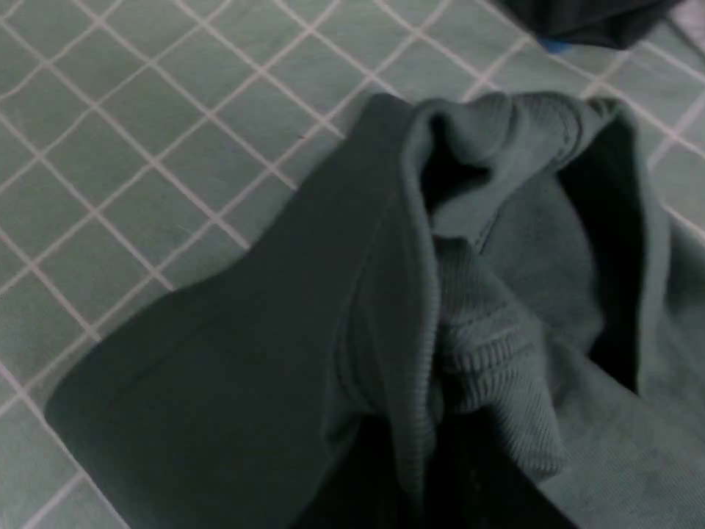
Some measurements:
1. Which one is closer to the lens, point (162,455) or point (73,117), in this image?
point (162,455)
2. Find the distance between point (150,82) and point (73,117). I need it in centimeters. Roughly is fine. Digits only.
5
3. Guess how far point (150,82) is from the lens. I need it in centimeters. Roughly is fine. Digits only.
39
